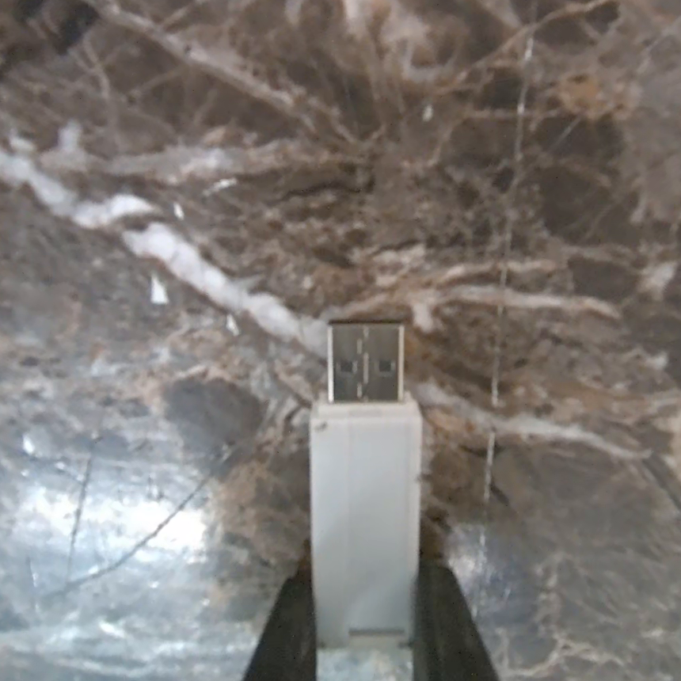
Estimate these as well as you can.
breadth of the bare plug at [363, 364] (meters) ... 0.018
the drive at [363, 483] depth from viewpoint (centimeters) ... 8.8
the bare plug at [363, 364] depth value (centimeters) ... 8.9
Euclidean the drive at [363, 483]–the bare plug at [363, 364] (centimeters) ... 1.8
